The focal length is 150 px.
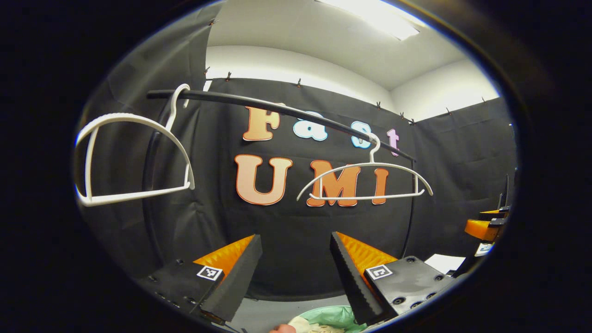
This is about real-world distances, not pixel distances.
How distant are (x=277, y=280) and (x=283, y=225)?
0.523 m

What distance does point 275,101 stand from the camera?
88.9 centimetres

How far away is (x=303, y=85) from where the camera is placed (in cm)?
94.1

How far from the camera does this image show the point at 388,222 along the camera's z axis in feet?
2.905

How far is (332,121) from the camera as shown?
0.271 m

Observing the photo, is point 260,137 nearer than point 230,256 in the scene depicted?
No

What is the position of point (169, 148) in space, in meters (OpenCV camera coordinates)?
(-0.621, -0.117, 0.530)

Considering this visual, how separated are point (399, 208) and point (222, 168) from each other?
1.281 metres

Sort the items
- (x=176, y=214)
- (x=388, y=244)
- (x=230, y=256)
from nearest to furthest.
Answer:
1. (x=230, y=256)
2. (x=176, y=214)
3. (x=388, y=244)

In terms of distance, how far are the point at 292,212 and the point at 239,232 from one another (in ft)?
1.157

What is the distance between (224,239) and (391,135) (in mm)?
1484

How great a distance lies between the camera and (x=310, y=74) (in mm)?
1433

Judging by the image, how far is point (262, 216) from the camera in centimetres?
79.0

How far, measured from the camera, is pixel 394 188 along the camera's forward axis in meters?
0.923

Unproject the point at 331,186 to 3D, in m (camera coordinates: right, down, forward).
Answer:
(0.216, 0.116, 0.861)

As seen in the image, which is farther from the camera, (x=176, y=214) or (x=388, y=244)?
(x=388, y=244)

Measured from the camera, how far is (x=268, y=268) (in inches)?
30.00

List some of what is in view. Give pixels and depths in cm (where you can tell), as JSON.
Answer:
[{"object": "bare hanger", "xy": [131, 159]}, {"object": "rail", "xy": [277, 109], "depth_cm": 22.1}]
